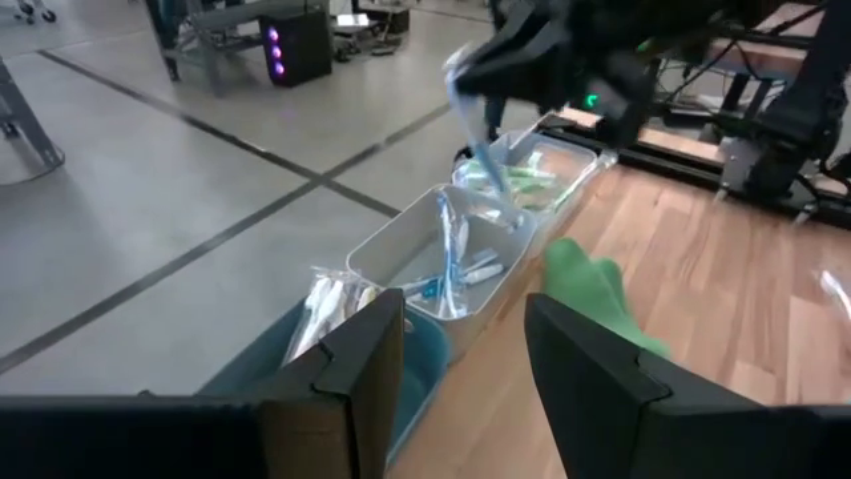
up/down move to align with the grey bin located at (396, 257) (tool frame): 0.133 meters down
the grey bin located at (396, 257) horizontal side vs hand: left
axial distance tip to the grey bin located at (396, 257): 0.373 meters
